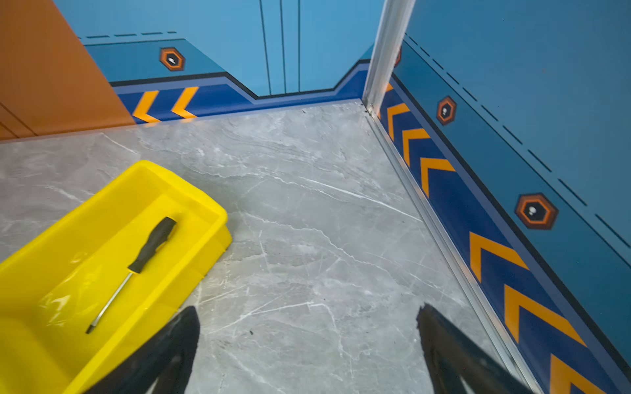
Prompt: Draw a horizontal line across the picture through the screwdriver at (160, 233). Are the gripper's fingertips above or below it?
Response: below

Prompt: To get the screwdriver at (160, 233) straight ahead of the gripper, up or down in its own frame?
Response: down

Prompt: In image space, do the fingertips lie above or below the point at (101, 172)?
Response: below

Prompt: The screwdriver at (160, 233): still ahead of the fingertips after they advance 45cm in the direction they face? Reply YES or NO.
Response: NO

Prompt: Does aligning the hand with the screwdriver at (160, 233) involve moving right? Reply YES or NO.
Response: NO

